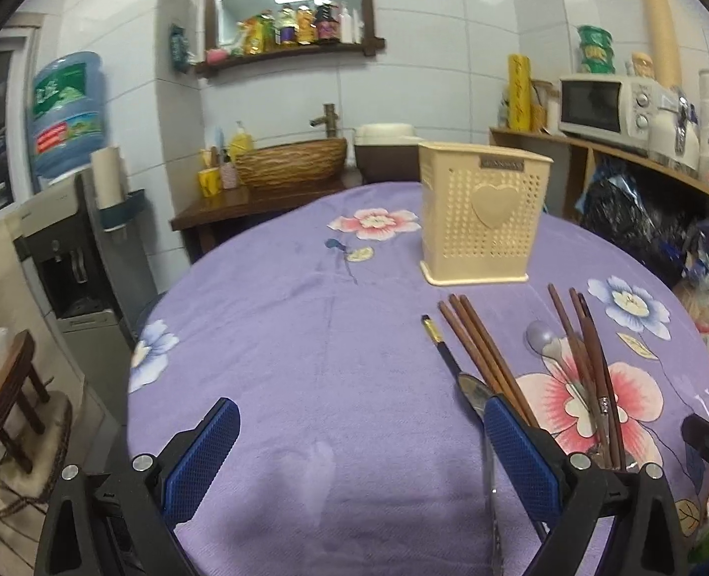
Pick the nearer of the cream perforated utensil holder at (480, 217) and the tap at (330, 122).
The cream perforated utensil holder, it seems.
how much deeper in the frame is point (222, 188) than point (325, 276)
Around 710mm, I think.
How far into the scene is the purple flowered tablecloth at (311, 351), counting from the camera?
255mm.
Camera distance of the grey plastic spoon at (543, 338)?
The camera is 230mm from the grey plastic spoon at (543, 338).
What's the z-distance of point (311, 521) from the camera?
Point (311, 521) sits about 131mm away.
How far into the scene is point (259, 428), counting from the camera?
Roughly 188mm from the viewpoint.
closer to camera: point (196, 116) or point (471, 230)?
Looks like point (471, 230).
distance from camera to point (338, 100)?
1099mm, roughly.
